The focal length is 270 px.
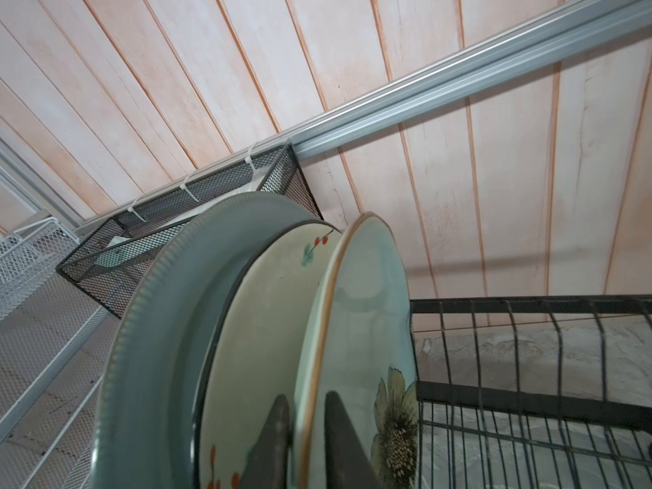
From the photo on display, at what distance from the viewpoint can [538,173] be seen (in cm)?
33.5

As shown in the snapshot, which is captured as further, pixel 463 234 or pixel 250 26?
pixel 463 234

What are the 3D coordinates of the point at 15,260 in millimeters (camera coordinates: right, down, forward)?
(-389, 18, 315)

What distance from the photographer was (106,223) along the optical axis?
400mm

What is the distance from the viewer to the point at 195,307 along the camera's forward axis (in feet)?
0.373

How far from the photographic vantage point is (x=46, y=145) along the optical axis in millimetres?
395

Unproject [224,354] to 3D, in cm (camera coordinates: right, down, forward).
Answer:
(-4.1, 4.1, 10.7)

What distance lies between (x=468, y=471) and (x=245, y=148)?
0.466 meters

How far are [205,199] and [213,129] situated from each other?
0.282 feet

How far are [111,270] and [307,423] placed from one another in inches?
14.58

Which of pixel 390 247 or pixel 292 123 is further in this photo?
pixel 292 123

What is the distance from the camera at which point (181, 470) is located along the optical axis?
9.1cm

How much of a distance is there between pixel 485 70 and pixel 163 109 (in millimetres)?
364

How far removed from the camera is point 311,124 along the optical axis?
29.7 cm

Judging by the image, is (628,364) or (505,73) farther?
(628,364)

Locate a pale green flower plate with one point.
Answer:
[364,321]

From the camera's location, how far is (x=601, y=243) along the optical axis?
37.3 cm

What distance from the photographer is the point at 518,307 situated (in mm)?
223
